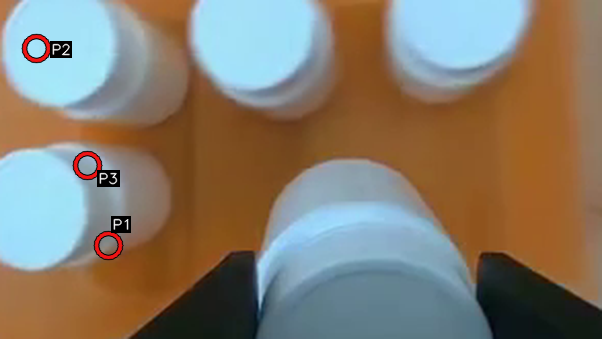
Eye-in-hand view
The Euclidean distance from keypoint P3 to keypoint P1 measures 3 centimeters.
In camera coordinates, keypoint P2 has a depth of 20 centimeters.
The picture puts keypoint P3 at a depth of 21 centimeters.
